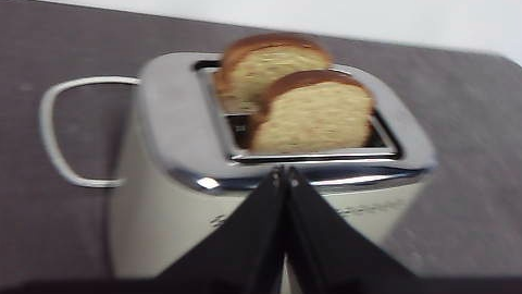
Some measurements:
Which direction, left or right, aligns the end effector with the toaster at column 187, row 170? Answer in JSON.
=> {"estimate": "left"}
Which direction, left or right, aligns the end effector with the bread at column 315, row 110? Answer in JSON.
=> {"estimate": "right"}
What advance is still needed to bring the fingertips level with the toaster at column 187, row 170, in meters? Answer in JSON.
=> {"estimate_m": 0.173}
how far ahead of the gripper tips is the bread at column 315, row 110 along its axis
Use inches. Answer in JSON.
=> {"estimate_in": 9.0}
